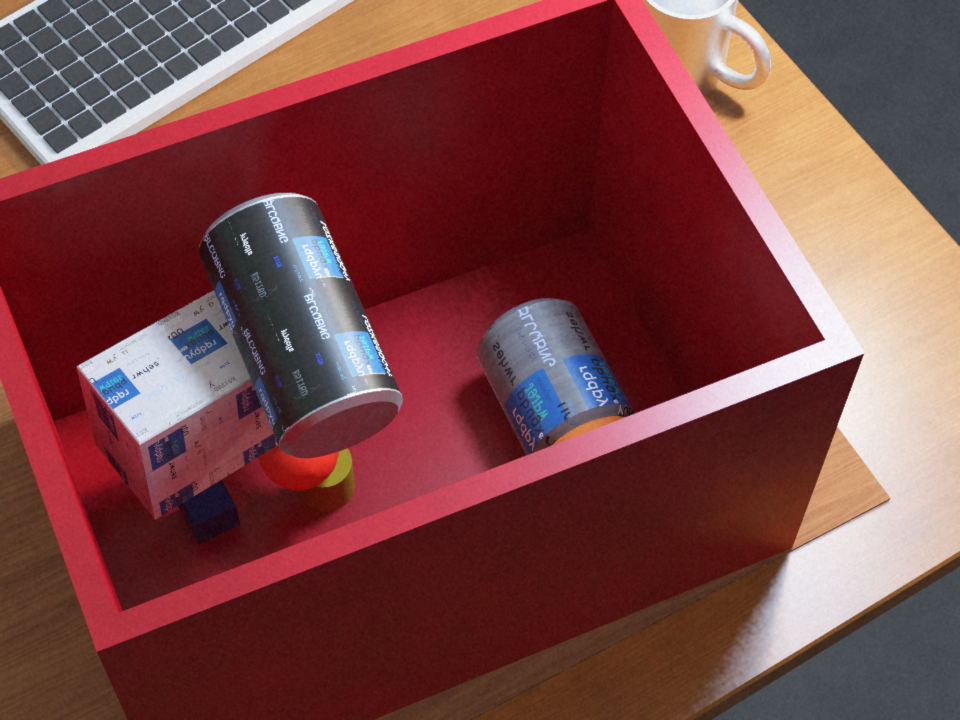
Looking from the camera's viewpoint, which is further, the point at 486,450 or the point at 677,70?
the point at 486,450

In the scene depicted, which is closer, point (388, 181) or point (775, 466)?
point (775, 466)

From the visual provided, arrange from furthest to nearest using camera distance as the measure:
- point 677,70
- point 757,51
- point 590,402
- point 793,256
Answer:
1. point 757,51
2. point 590,402
3. point 677,70
4. point 793,256

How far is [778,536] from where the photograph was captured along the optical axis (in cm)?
104.1

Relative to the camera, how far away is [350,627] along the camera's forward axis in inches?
35.09

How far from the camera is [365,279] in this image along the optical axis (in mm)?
1115

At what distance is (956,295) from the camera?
1.16m

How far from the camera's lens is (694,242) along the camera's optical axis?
100.3 centimetres

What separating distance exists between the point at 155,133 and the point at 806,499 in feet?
1.31

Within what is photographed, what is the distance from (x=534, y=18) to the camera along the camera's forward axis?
3.217ft

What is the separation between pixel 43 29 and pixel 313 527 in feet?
1.35

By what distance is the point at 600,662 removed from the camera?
103.3 centimetres

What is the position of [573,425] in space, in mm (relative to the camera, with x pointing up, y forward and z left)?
(-37, 1033, -52)

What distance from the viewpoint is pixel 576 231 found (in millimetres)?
1172

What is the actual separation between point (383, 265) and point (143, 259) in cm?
16.3

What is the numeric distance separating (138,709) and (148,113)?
47.6cm

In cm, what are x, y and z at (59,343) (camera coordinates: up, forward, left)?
(0.9, 103.7, 23.6)
